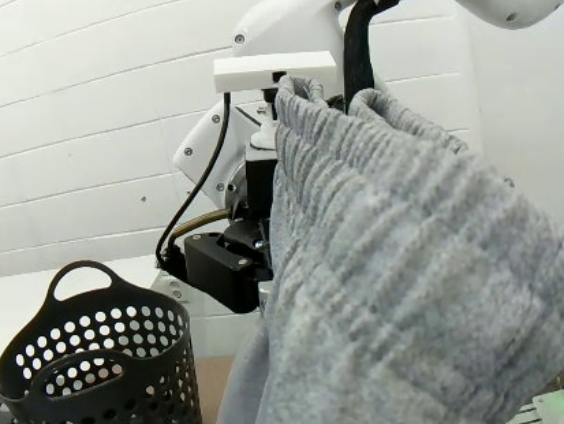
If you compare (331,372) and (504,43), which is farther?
(504,43)

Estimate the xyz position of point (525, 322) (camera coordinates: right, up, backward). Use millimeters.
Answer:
(37, -16, -68)

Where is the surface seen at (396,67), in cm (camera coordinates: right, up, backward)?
(38.9, 48.5, -158.8)

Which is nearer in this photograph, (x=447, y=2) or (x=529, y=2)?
(x=529, y=2)

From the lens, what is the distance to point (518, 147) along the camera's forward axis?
1.513 metres

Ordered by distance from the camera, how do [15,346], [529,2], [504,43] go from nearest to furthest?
1. [529,2]
2. [15,346]
3. [504,43]

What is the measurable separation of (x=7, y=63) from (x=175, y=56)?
0.635 m

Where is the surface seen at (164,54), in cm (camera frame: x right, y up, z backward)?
(-37.9, 52.6, -154.4)

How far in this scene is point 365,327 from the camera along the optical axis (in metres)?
0.079

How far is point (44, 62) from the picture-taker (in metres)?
1.541

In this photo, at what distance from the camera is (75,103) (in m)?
1.589

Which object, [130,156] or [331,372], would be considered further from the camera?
[130,156]

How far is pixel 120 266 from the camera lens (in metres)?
1.276

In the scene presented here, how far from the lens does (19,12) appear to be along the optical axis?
1.478 meters

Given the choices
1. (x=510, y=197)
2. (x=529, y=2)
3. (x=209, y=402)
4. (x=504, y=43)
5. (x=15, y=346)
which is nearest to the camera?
(x=510, y=197)

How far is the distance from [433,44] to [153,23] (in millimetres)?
928

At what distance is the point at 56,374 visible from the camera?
0.556 meters

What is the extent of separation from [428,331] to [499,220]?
20 millimetres

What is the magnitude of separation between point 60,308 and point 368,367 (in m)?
0.598

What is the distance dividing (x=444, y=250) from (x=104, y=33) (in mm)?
1682

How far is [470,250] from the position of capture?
0.072 m

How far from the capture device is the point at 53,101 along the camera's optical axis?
5.208 ft

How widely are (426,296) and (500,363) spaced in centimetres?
1.6
